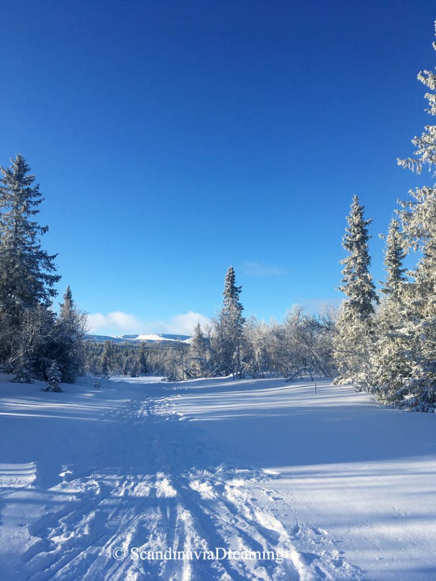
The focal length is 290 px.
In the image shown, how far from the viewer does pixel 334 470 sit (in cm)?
523

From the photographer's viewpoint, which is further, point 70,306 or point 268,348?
point 70,306

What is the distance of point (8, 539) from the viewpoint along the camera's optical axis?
327cm

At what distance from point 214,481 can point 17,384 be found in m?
16.9

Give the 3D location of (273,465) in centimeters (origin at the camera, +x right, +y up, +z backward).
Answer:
(110, -349, -579)

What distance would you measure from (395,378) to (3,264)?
22.9 metres

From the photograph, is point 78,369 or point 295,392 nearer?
point 295,392

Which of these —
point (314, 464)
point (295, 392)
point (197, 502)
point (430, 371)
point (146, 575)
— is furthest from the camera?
point (295, 392)

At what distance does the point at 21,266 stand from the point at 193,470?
19357mm

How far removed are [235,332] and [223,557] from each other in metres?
34.5

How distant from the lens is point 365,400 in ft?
39.8

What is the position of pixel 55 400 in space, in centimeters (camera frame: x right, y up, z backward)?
(-828, -559, -1477)

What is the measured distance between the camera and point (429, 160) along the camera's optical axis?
9.92 meters

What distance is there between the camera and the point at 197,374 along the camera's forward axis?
168 ft

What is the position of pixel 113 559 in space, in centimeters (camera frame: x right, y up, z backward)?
(-109, -280, -302)

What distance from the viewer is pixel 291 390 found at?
1827cm

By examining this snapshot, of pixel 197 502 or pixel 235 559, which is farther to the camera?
pixel 197 502

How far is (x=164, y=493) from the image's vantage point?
15.0ft

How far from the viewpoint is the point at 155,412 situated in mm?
13242

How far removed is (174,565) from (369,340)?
1333cm

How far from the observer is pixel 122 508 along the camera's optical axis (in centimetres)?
409

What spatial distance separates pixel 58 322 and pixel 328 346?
2124 centimetres

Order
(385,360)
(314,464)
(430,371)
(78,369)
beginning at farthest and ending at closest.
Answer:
(78,369)
(385,360)
(430,371)
(314,464)
